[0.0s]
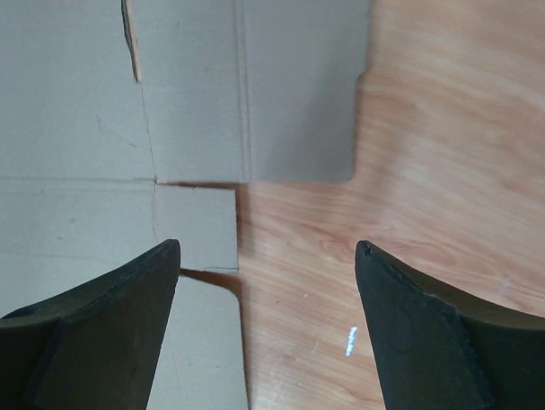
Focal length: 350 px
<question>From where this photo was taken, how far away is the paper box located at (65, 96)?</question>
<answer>about 215 mm</answer>
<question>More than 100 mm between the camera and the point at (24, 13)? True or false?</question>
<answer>true</answer>
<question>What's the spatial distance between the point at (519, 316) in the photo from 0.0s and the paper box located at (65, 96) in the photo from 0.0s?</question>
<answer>about 248 mm</answer>
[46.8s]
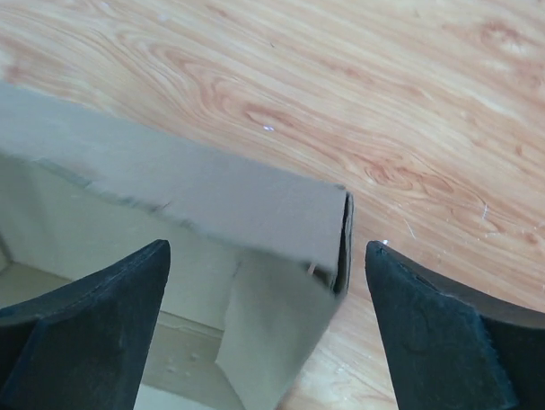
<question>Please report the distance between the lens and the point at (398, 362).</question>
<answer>about 114 mm</answer>
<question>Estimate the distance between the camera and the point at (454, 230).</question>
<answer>about 316 mm</answer>
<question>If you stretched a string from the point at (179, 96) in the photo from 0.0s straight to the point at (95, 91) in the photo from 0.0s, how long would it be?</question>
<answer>about 54 mm</answer>
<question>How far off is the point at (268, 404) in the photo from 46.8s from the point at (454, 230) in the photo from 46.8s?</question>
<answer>about 216 mm</answer>
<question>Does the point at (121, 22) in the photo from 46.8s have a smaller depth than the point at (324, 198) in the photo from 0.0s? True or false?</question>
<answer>false</answer>
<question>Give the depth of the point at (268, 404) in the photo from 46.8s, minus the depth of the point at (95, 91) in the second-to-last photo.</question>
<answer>35 mm</answer>
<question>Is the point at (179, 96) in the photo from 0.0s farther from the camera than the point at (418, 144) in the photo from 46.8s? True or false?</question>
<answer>false</answer>
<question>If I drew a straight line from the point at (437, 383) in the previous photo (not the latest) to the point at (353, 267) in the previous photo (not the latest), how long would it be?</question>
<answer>about 147 mm</answer>
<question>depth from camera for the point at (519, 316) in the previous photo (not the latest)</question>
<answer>about 73 mm</answer>
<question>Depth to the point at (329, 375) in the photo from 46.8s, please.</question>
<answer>about 294 mm</answer>
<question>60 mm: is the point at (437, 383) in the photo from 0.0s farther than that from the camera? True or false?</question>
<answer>true</answer>
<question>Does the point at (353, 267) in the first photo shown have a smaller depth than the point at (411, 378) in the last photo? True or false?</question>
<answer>false</answer>
